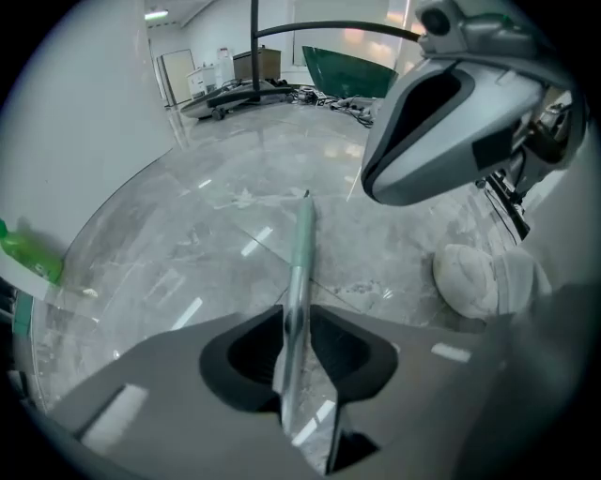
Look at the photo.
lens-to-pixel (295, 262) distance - 0.138 m.
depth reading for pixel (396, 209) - 0.214 m.
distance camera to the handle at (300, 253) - 0.141 m.
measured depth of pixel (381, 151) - 0.062 m.
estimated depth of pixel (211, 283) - 0.133 m.
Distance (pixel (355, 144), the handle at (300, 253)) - 0.390 m.
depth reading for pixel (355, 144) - 0.348 m.
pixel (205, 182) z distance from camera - 0.221 m.
